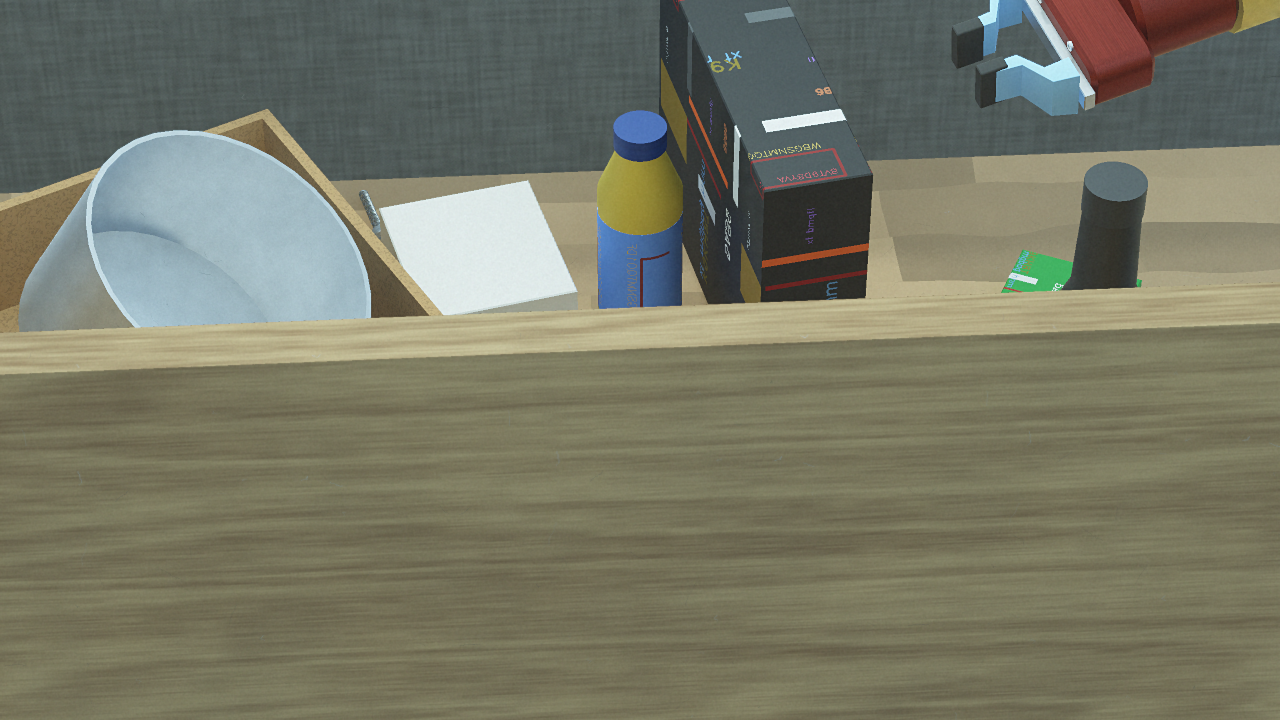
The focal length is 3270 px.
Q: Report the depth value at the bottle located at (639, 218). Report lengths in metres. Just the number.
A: 1.84
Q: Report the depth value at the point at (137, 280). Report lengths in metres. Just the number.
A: 1.84
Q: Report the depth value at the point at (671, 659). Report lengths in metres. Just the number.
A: 1.14
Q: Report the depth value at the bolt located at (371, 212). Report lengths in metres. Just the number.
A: 1.99
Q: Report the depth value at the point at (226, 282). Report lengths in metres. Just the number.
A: 1.88
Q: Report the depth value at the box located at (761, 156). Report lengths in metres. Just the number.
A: 1.77
